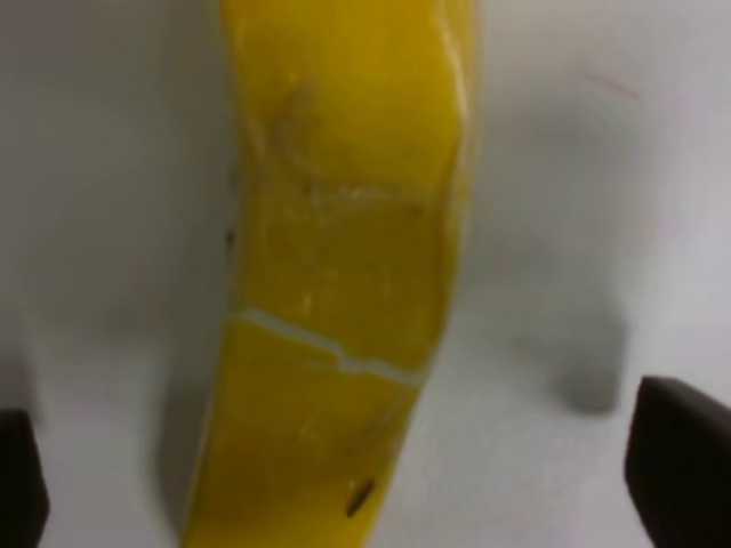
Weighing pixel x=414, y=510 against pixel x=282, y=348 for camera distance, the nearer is pixel x=282, y=348.
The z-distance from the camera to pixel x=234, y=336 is 10.3 cm.
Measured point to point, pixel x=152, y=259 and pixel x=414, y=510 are 7.3 cm apart.
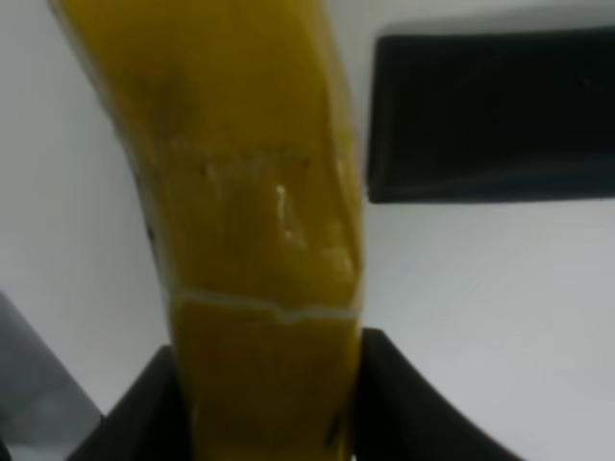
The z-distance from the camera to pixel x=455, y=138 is 25.1 cm.
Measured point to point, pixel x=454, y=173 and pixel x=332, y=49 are 7.6 cm apart.
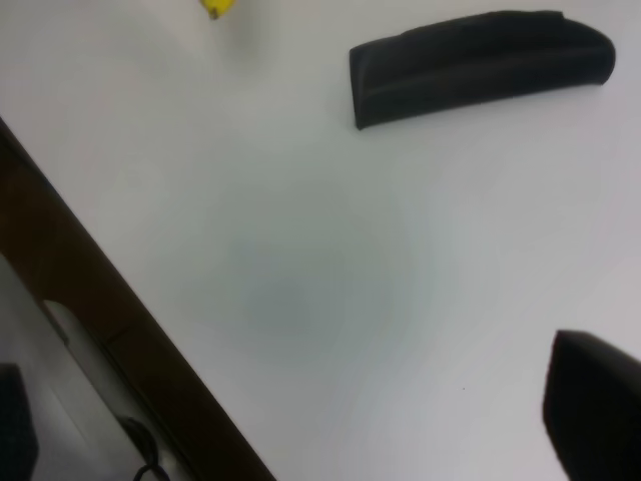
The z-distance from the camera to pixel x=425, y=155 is 40.6 cm.
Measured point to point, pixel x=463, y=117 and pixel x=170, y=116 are 19.9 cm apart.
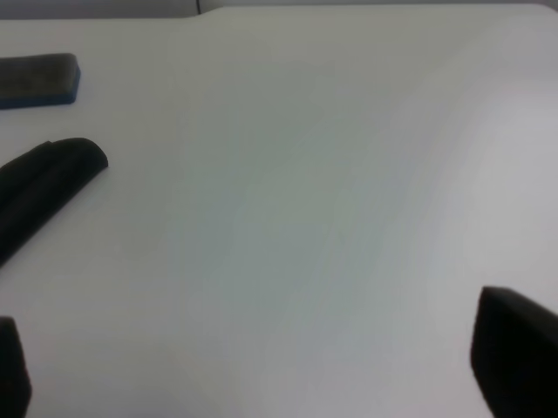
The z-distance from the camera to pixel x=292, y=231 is 43.7 cm.
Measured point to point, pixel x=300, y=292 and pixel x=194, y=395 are 10.6 cm apart.
